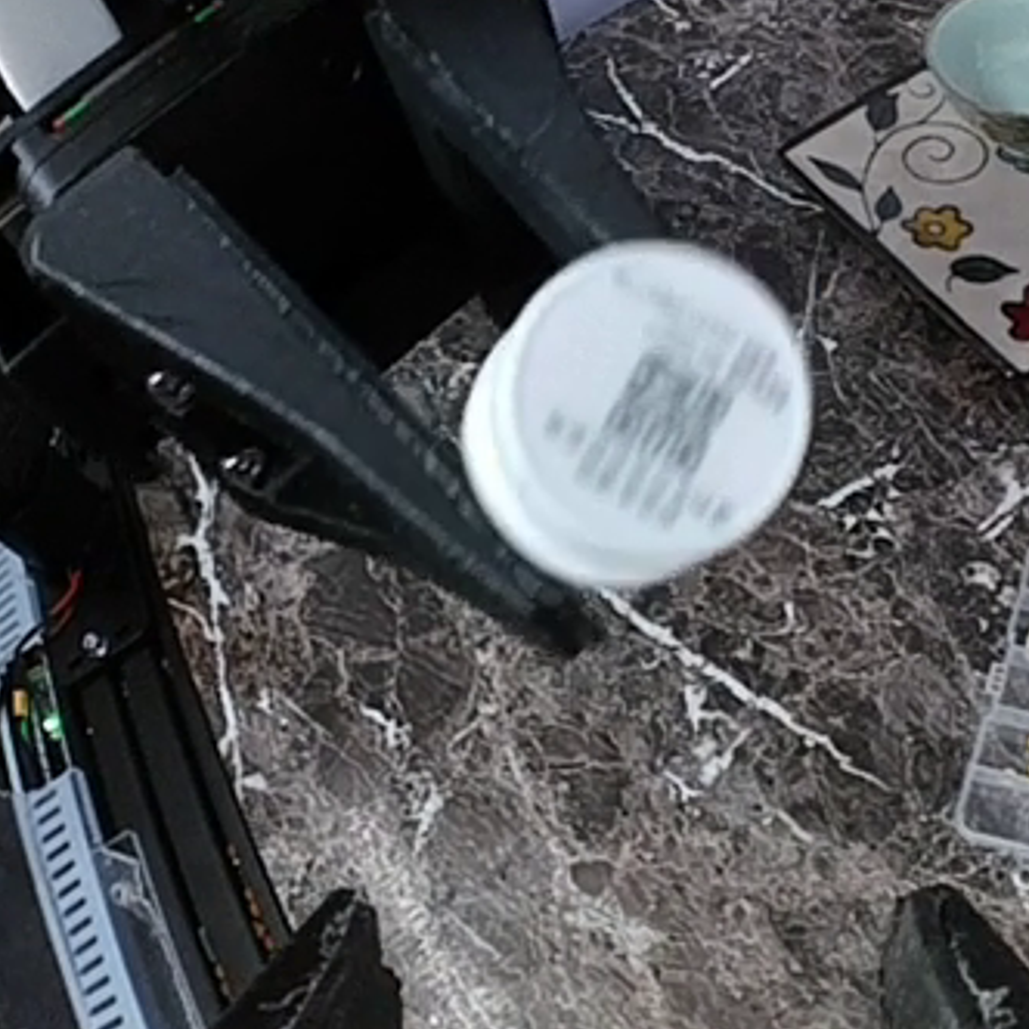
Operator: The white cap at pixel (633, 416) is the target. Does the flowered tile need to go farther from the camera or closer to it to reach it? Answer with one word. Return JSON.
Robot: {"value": "closer"}
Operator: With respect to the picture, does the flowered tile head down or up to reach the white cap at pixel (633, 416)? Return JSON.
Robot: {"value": "down"}
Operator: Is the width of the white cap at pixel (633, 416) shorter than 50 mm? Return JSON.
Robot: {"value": true}
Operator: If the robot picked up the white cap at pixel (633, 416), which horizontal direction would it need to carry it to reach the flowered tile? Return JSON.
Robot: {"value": "right"}
